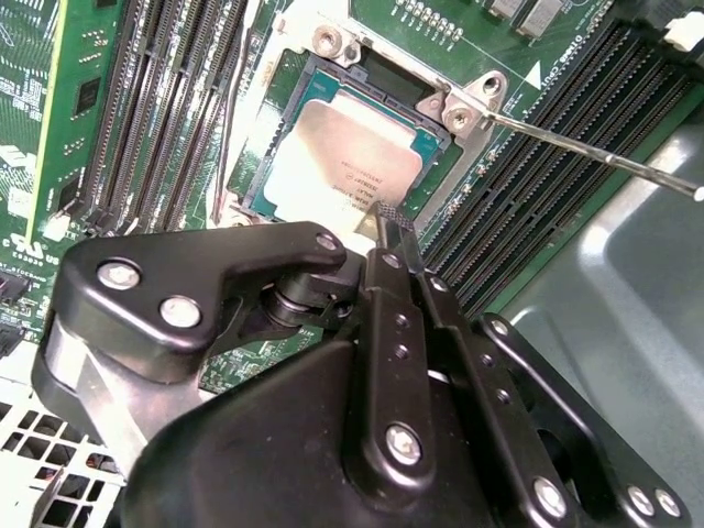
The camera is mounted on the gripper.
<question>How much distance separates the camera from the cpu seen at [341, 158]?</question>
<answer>5.5 inches</answer>
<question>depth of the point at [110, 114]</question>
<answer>5.3 inches</answer>
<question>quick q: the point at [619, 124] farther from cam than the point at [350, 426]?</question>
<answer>Yes</answer>
